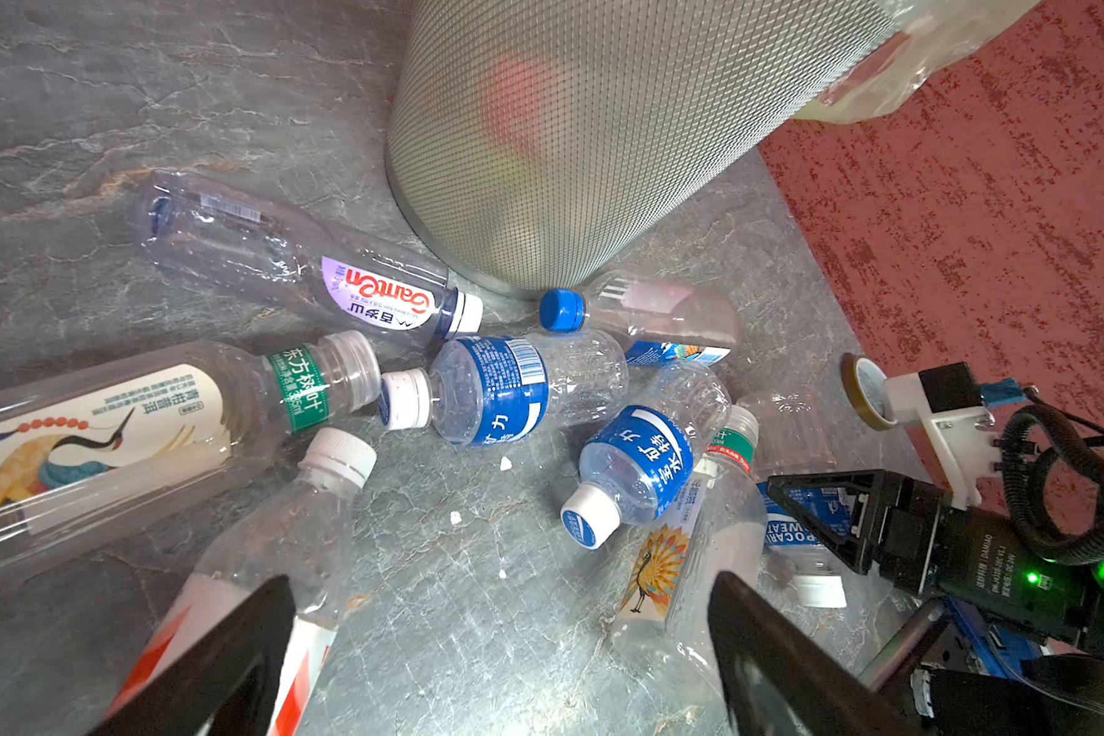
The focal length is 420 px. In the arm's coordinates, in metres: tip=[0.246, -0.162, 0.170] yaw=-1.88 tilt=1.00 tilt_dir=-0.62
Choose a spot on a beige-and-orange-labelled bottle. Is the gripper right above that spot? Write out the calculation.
Beige-and-orange-labelled bottle: pixel (44, 468)
Going straight down, the gripper lands at: (365, 594)
Offset right in the image ≈ -0.123 m
Offset up in the image ≈ 0.038 m
Image right, in the arm's axes = (cos(yaw), sin(yaw)) = (cos(-1.88), sin(-1.88)) = (-0.304, -0.953)
Image up, in the arm's axes = (-sin(yaw), cos(yaw)) = (0.953, -0.304)
Move = offset right × image right + offset up × image up = -0.123 × (-0.304, -0.953) + 0.038 × (0.953, -0.304) = (0.074, 0.106) m
New position = tip + move = (0.246, -0.162) + (0.074, 0.106) = (0.320, -0.056) m
Length of the move = √(0.074² + 0.106²) = 0.129 m
Lined up (within 0.02 m)? 0.129 ≥ 0.02, so no
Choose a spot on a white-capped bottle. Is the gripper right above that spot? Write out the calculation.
White-capped bottle: pixel (499, 387)
Going straight down, the gripper lands at: (365, 594)
Offset right in the image ≈ 0.049 m
Offset up in the image ≈ 0.094 m
Image right, in the arm's axes = (cos(yaw), sin(yaw)) = (cos(-1.88), sin(-1.88)) = (-0.304, -0.953)
Image up, in the arm's axes = (-sin(yaw), cos(yaw)) = (0.953, -0.304)
Move = offset right × image right + offset up × image up = 0.049 × (-0.304, -0.953) + 0.094 × (0.953, -0.304) = (0.075, -0.075) m
New position = tip + move = (0.246, -0.162) + (0.075, -0.075) = (0.321, -0.237) m
Length of the move = √(0.075² + (-0.075)²) = 0.106 m
Lined up (within 0.02 m)? 0.106 ≥ 0.02, so no
